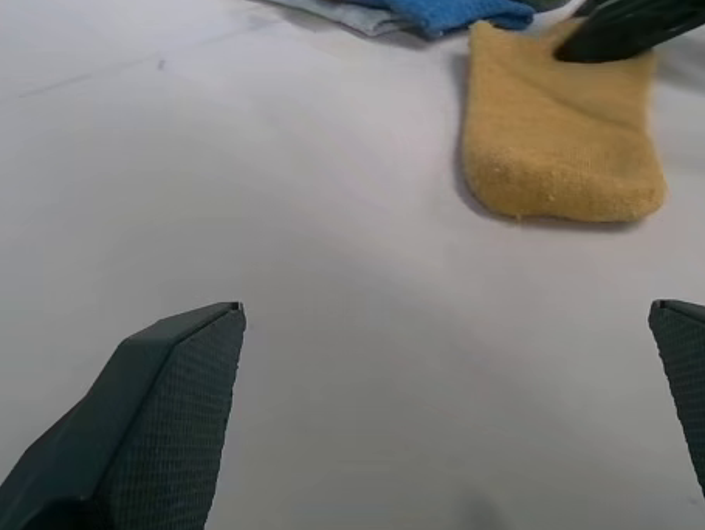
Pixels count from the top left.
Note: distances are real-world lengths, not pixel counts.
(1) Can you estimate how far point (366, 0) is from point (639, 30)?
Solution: approximately 157mm
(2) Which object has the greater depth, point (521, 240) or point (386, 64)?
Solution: point (386, 64)
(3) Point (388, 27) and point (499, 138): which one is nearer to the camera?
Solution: point (499, 138)
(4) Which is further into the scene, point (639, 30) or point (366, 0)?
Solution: point (366, 0)
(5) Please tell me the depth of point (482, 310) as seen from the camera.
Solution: approximately 188mm
